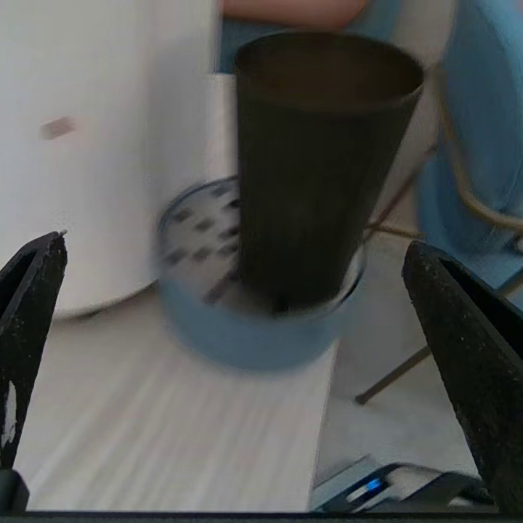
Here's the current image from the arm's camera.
| true length of the dark tapered cup located at column 318, row 167 | 132 millimetres. |
| width of the dark tapered cup located at column 318, row 167 in scene | 66 millimetres. |
| the round blue-grey drip tray located at column 228, row 341 camera depth | 273 millimetres. |
| distance from camera to the dark tapered cup located at column 318, row 167 | 192 millimetres. |
